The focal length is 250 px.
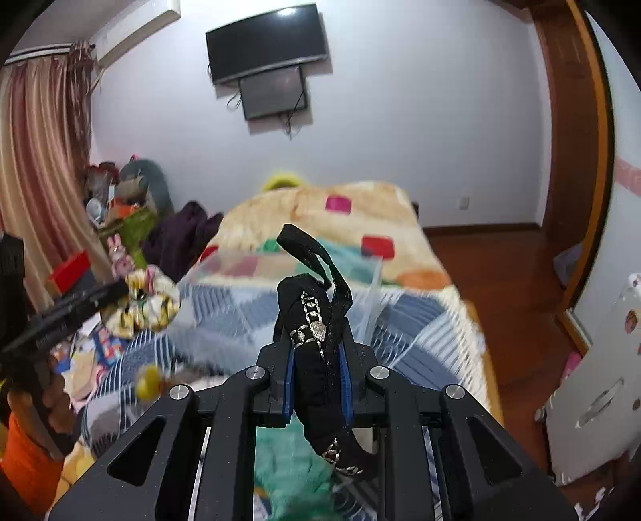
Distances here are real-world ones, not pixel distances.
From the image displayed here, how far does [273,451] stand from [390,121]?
160.6cm

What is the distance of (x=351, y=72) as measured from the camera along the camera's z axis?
112.6cm

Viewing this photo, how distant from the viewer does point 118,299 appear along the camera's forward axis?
0.173m

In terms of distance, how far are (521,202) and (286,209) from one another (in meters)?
1.902

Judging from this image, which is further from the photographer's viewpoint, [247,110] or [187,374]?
[247,110]

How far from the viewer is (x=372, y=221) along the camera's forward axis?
2.347 feet

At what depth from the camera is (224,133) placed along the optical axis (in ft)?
4.513

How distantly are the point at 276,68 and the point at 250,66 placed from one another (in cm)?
15.6

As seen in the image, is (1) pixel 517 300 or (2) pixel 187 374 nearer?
(2) pixel 187 374

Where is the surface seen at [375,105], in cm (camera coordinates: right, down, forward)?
(37.2, -96.5, 123.1)

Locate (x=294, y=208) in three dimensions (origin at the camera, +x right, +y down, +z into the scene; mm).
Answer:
(-63, -190, 804)

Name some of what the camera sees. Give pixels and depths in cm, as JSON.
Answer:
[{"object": "green cloth", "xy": [289, 465], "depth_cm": 13.7}]

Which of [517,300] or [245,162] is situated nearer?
[517,300]

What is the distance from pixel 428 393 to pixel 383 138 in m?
1.569

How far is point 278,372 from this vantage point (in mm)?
84

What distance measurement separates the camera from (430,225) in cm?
163.9

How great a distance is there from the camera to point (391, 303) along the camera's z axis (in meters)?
0.320

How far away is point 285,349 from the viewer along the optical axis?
9.9 centimetres
